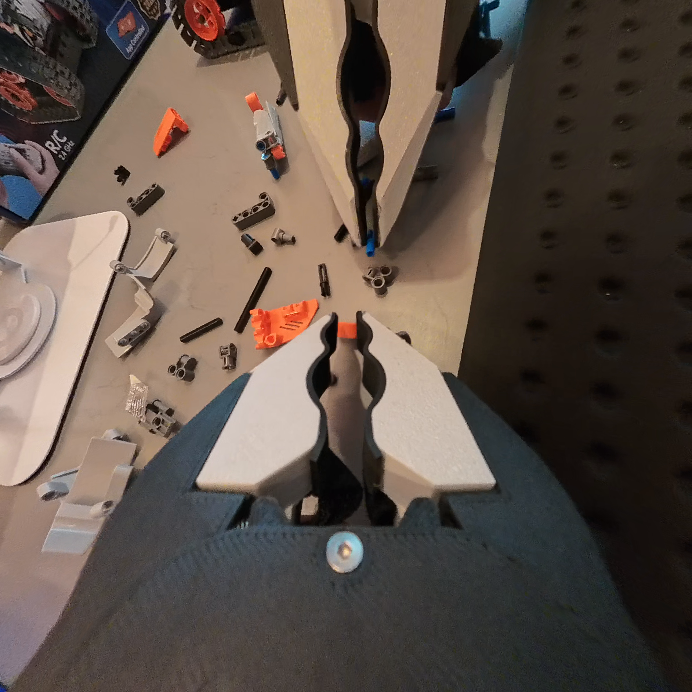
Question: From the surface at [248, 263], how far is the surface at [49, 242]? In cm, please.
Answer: About 22.8 cm.

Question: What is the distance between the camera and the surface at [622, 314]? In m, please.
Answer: About 0.113 m.

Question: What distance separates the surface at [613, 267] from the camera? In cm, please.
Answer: About 11.9 cm.

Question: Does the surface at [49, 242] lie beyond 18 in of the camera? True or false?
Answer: False.

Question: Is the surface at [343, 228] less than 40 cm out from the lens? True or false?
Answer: True.

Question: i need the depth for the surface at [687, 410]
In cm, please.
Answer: About 9.9 cm.

